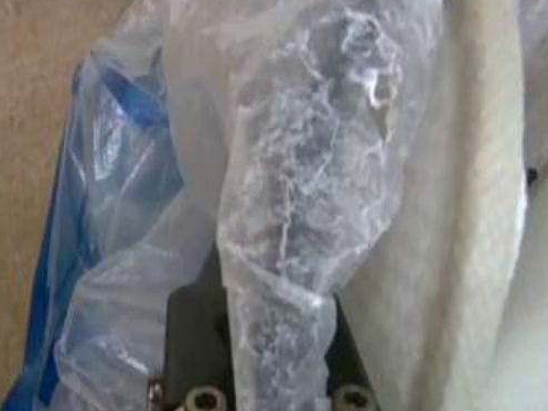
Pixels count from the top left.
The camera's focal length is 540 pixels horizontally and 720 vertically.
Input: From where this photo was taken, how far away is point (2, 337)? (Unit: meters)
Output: Approx. 0.386m.
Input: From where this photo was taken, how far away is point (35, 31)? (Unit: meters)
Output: Approx. 0.587m.
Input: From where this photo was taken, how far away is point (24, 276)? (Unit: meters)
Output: Approx. 0.421m.
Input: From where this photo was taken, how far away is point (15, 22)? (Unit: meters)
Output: Approx. 0.583m.
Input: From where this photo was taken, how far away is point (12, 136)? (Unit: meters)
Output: Approx. 0.497m.
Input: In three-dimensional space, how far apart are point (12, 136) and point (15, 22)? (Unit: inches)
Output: Approx. 5.4in.
